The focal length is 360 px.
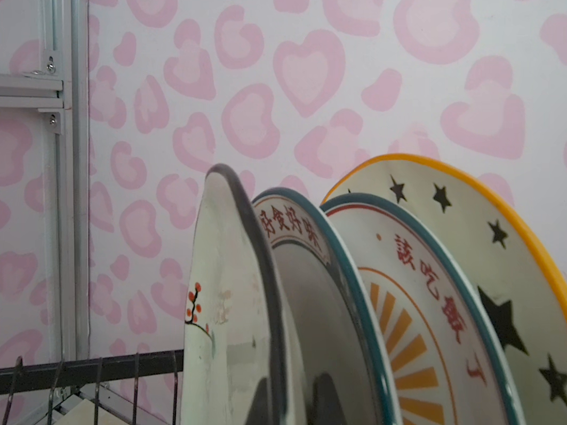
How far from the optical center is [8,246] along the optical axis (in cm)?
44.6

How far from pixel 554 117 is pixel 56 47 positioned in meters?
0.511

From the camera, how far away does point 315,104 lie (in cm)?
34.9

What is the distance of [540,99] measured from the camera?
27.9cm

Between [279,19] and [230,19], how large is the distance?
0.054m

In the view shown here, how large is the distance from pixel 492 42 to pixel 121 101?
399 mm

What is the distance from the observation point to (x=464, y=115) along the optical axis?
30.2 centimetres

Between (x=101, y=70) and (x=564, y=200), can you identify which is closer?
(x=564, y=200)

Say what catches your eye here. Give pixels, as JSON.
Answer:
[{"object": "dark-rimmed blossom plate", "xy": [220, 317]}]

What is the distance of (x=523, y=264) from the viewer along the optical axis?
0.119m

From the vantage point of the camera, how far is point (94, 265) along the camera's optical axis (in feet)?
1.701

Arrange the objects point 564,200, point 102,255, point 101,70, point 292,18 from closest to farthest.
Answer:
1. point 564,200
2. point 292,18
3. point 101,70
4. point 102,255

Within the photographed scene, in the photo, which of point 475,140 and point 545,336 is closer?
point 545,336

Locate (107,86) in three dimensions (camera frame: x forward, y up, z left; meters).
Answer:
(0.437, 0.146, 0.216)

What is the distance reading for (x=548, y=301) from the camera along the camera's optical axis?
11.0 cm

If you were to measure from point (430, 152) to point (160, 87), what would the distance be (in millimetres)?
302

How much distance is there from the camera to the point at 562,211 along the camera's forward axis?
289 mm

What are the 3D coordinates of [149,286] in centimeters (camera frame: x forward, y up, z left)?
(48.4, -9.1, 17.8)
